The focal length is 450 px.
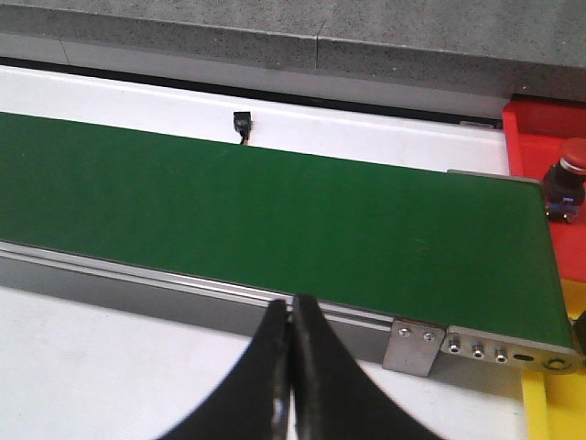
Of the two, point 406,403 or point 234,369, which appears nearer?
point 234,369

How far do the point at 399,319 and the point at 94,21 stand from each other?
51.4cm

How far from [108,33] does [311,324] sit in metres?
0.584

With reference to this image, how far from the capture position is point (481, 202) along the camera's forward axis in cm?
36.2

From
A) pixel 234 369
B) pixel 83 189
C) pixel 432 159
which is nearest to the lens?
pixel 234 369

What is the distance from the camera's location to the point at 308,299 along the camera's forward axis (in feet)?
0.371

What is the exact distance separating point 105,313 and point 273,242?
16.1 centimetres

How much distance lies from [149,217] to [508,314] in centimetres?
26.7

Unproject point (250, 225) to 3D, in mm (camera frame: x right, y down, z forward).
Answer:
(-31, 12, 349)

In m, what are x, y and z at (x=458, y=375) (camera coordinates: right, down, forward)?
(0.124, 0.123, 0.336)

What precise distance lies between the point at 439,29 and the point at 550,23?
0.130 metres

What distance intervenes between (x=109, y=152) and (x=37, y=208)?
7.8cm

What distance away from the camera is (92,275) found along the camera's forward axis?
1.127 feet

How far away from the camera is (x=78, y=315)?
0.381 metres

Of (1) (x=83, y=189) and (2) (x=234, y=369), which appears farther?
(1) (x=83, y=189)

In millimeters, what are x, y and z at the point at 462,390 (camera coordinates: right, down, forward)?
(125, 131, 329)

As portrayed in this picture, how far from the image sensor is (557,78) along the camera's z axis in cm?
46.6

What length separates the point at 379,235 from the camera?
1.118 ft

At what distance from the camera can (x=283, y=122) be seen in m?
0.558

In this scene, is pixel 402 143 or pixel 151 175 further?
pixel 402 143

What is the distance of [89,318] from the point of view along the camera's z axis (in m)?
0.379

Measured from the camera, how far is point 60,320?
0.378m

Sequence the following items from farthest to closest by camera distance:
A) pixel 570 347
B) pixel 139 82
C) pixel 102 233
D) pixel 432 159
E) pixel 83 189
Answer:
pixel 139 82
pixel 432 159
pixel 83 189
pixel 102 233
pixel 570 347
